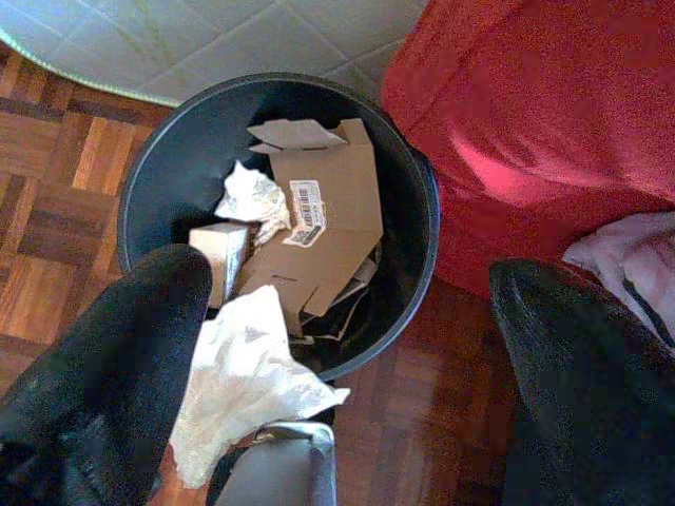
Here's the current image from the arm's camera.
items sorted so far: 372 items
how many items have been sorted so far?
372 items

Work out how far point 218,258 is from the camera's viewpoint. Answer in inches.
17.5 inches.

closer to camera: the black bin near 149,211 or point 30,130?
The black bin near 149,211.

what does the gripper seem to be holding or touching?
a crumpled white tissue or paper

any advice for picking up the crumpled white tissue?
pinch it gently so it doesn't tear

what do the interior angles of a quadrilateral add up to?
they add up to 360 degrees.

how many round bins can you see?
there is one round bin.

